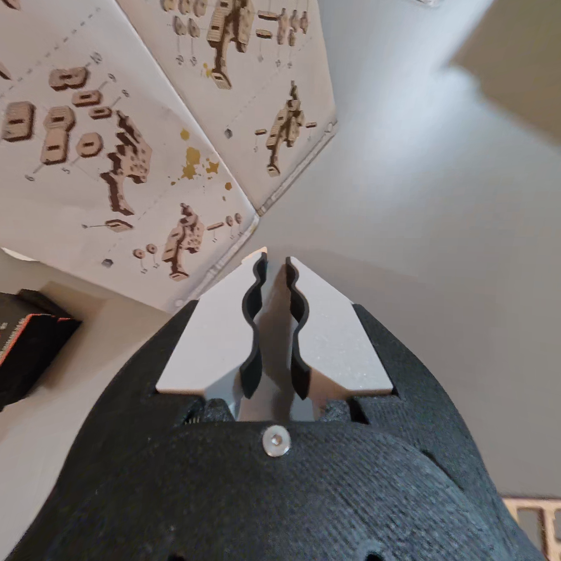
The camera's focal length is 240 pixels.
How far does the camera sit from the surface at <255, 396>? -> about 5.6 inches
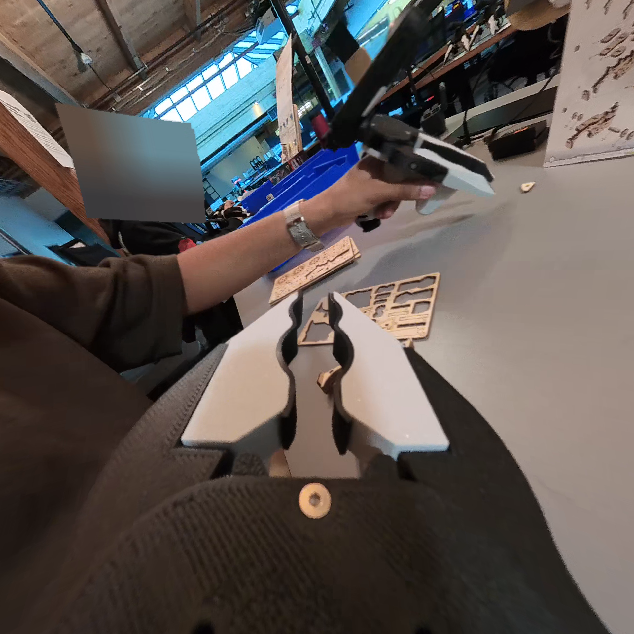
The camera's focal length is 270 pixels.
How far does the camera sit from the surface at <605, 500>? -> about 4.5 inches
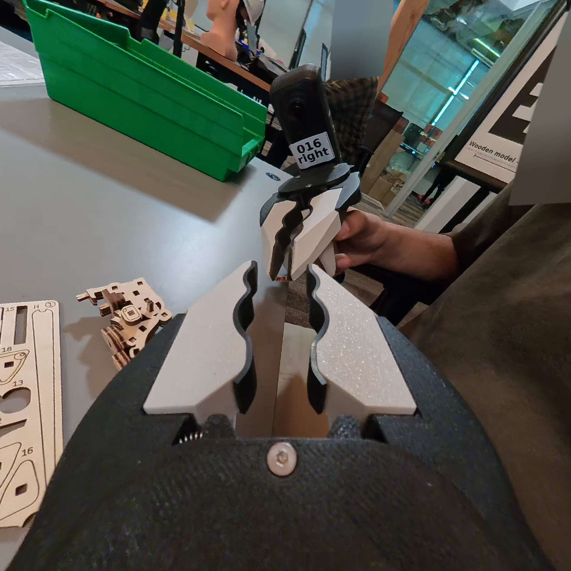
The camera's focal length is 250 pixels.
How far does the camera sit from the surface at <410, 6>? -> about 76.6 inches
